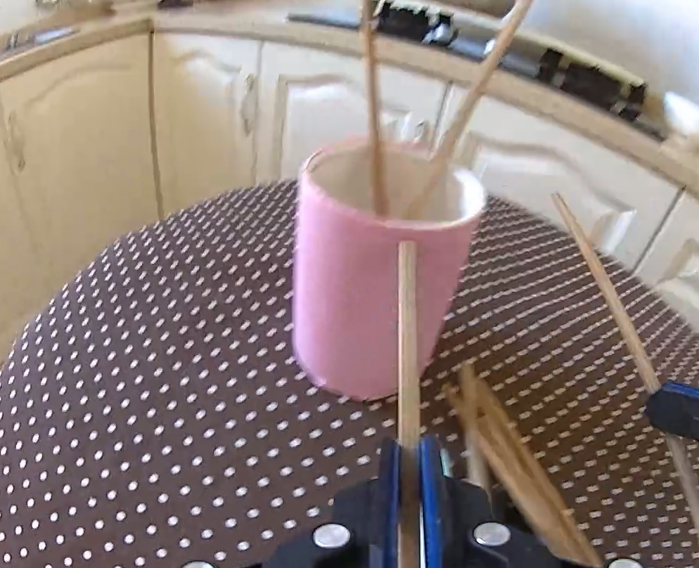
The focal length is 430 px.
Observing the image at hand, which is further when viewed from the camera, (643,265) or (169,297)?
(643,265)

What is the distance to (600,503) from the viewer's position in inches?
7.15

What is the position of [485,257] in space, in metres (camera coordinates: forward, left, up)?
(0.339, -0.109, 0.023)

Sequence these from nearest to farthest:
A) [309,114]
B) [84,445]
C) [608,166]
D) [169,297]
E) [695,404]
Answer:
[695,404] < [84,445] < [169,297] < [608,166] < [309,114]

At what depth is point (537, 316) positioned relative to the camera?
0.958 ft

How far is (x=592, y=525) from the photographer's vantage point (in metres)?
0.172

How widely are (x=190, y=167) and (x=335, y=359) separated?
1.048 meters

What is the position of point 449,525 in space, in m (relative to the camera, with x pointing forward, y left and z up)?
(0.076, -0.019, -0.049)

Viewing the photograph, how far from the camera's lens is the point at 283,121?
2.816 feet

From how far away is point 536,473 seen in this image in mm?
192

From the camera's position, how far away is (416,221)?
0.663 feet

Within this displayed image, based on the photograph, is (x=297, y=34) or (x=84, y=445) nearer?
(x=84, y=445)

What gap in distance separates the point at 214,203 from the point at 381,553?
0.331m

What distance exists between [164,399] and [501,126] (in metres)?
0.626

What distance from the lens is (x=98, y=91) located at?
0.867m

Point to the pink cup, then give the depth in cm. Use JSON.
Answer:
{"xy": [373, 294], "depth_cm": 17.5}

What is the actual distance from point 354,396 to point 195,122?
988 mm

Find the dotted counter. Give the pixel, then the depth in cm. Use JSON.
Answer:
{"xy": [134, 406], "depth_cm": 20.1}

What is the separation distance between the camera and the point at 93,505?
6.27 inches
